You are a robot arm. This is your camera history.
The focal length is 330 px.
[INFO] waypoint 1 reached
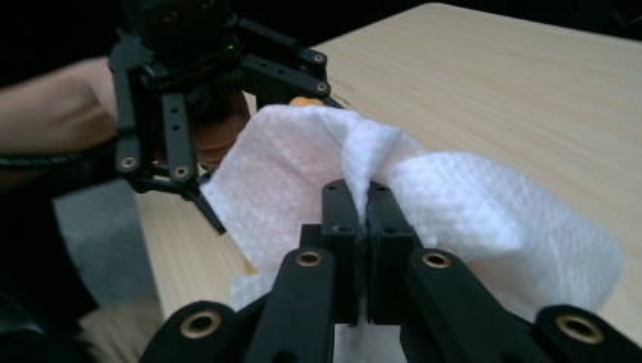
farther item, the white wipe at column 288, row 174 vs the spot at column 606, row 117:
The spot at column 606, row 117.
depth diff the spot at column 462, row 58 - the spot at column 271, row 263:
0.33 m.
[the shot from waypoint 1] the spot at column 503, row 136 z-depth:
0.32 m.
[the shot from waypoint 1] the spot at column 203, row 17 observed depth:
0.17 m.
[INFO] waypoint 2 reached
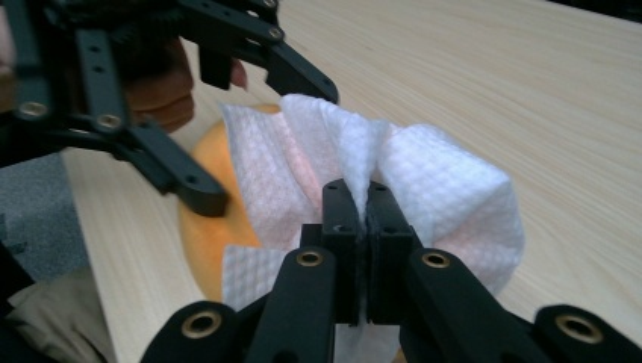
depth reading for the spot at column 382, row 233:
0.07 m.
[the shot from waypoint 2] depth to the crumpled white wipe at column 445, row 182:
0.10 m.
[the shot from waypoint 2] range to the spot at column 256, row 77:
0.38 m.
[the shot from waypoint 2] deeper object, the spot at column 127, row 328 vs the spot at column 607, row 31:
The spot at column 607, row 31.
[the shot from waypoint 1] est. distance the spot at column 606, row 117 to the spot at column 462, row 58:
0.19 m.
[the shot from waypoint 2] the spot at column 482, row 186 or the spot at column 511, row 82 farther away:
The spot at column 511, row 82.
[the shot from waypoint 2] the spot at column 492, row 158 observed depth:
0.26 m.
